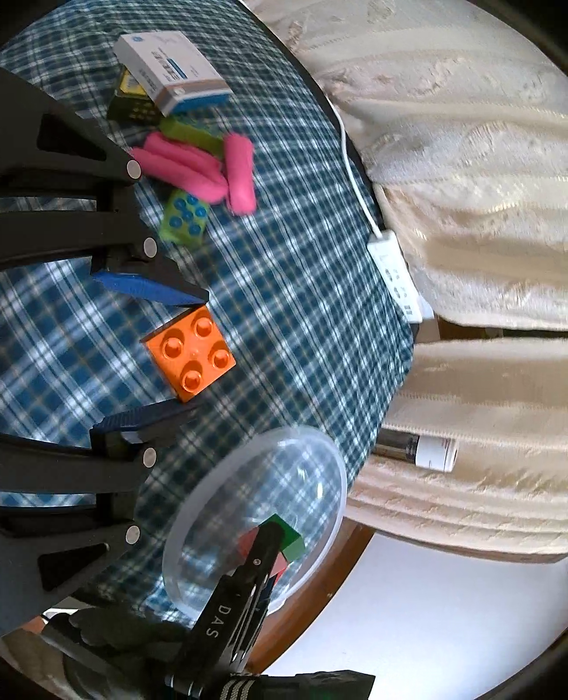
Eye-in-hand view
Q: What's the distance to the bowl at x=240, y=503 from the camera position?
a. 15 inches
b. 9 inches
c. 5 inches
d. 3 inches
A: b. 9 inches
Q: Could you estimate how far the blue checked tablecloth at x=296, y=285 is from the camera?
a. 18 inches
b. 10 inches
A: b. 10 inches
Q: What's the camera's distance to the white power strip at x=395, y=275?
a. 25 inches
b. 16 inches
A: b. 16 inches
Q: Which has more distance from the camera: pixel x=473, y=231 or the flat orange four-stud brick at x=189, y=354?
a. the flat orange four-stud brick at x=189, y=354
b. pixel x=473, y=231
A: b. pixel x=473, y=231
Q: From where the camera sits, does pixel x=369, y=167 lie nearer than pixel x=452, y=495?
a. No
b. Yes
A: b. Yes
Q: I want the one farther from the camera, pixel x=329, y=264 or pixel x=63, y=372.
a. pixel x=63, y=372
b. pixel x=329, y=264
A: b. pixel x=329, y=264
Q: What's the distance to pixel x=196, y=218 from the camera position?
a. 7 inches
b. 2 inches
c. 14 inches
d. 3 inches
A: a. 7 inches
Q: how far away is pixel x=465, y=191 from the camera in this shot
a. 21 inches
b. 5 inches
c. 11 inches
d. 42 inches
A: c. 11 inches
